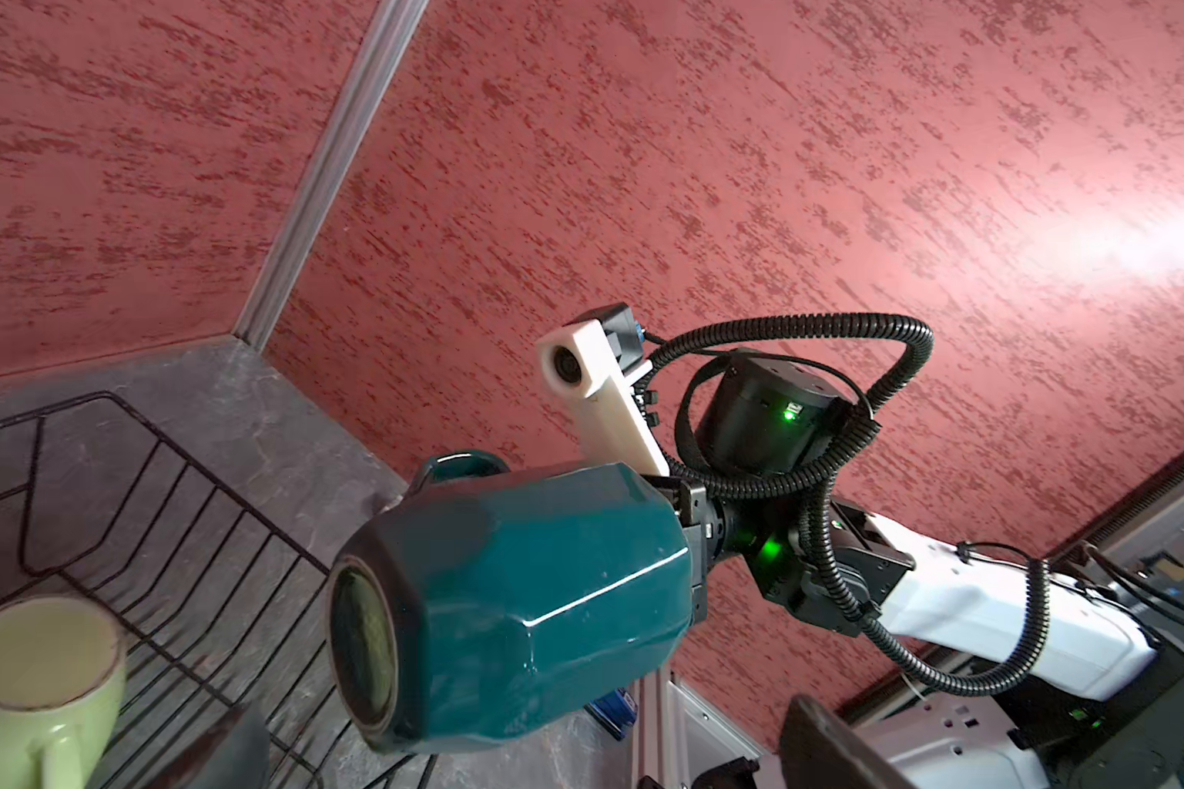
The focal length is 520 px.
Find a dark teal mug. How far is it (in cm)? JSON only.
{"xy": [510, 593], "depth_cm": 14.1}
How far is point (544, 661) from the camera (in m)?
0.143
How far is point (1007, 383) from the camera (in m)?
0.601
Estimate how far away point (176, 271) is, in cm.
59.5
